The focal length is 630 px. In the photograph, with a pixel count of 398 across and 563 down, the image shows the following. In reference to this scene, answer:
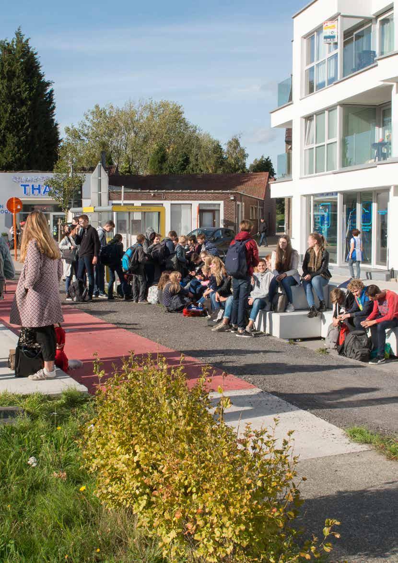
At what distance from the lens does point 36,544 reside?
3.64m

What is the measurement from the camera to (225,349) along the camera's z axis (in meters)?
10.2

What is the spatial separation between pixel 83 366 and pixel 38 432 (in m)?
3.09

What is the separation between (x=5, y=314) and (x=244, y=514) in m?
11.6

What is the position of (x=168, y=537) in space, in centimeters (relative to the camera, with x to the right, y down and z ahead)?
(-16, 128, 318)

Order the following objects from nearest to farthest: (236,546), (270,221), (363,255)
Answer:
(236,546) → (363,255) → (270,221)

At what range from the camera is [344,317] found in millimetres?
10492

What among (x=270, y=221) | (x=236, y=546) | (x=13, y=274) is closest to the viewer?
(x=236, y=546)

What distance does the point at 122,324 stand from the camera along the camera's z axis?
41.3ft

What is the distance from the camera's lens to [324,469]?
5016mm

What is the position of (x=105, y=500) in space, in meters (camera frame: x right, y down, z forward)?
(-0.56, 1.31, 3.78)

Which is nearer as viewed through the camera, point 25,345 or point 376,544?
point 376,544

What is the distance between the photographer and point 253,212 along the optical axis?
182 feet

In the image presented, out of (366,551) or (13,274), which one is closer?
(366,551)

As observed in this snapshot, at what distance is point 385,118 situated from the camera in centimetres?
2288

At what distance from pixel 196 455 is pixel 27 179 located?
1751 inches

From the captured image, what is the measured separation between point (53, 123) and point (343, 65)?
1574 inches

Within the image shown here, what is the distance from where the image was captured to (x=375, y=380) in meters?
8.44

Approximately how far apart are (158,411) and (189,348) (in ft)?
21.4

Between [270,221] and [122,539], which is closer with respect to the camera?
[122,539]

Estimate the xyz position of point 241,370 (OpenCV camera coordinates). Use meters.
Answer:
(0.58, 1.22, 8.68)

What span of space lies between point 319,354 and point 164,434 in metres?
7.12

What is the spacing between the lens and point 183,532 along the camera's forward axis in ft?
10.4
